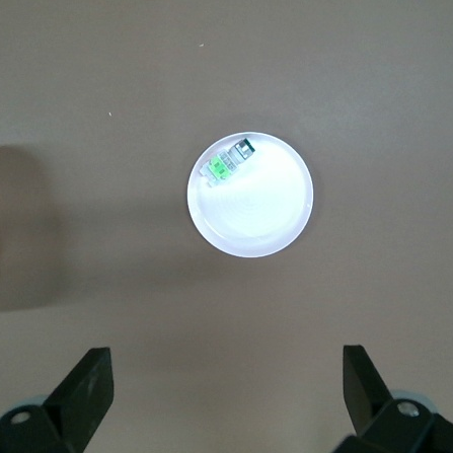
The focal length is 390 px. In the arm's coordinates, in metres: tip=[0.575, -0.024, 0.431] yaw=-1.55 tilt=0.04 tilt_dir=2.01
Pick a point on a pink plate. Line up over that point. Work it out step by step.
Pink plate: pixel (261, 219)
Going straight down, the gripper lands at: (254, 212)
Error right in the image ≈ 0.011 m
Error up in the image ≈ -0.010 m
Image right, in the arm's axes = (cos(yaw), sin(yaw)) = (cos(-1.55), sin(-1.55)) = (0.021, -1.000)
Image up, in the arm's axes = (-sin(yaw), cos(yaw)) = (1.000, 0.021)
Move = error right · image right + error up · image up = 0.011 · (0.021, -1.000) + (-0.010) · (1.000, 0.021) = (-0.010, -0.011) m
Goal = tip + move = (0.575, -0.024) + (-0.010, -0.011) = (0.565, -0.035) m
Distance to move = √((-0.010)² + (-0.011)²) = 0.015 m
Lined up to begin with (within 0.02 m)? 0.015 < 0.02, so yes
